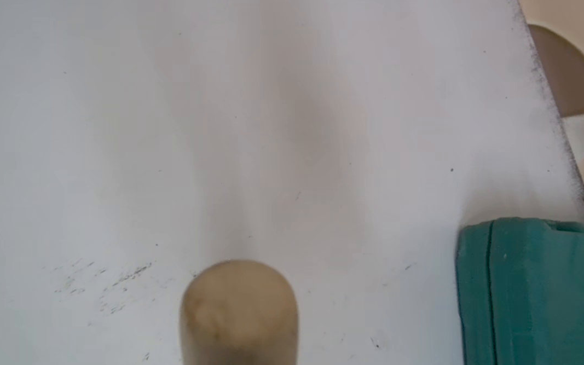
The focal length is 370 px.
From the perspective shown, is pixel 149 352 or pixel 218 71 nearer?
pixel 149 352

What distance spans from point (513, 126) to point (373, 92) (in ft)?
0.514

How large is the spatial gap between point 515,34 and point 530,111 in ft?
0.231

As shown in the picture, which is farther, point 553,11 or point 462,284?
point 553,11

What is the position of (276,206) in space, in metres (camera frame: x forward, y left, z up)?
(0.221, 0.011, -0.014)

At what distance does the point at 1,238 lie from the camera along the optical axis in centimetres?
14.8

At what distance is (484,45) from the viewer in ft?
1.166

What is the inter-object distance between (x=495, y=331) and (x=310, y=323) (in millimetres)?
124

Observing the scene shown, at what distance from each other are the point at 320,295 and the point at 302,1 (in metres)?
0.183

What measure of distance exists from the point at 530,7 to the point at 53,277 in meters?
0.482

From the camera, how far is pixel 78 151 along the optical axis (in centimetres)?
17.0

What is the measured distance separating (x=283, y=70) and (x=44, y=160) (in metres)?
0.149

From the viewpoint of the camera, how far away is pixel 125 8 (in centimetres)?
19.6

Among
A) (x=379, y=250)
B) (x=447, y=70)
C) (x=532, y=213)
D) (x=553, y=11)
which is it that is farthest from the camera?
(x=553, y=11)

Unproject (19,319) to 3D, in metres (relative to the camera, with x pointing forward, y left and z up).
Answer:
(0.146, 0.122, -0.057)

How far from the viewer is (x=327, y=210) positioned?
24.0cm

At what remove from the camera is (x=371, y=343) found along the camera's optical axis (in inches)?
9.46

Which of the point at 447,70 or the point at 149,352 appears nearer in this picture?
the point at 149,352

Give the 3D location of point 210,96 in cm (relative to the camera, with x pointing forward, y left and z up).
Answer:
(21.2, 4.8, 4.7)

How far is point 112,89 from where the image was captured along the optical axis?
7.25 inches

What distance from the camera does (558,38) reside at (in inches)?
16.10

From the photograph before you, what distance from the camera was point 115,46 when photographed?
0.189m

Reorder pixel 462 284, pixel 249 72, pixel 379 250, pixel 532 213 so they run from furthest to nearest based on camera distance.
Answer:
1. pixel 532 213
2. pixel 462 284
3. pixel 379 250
4. pixel 249 72
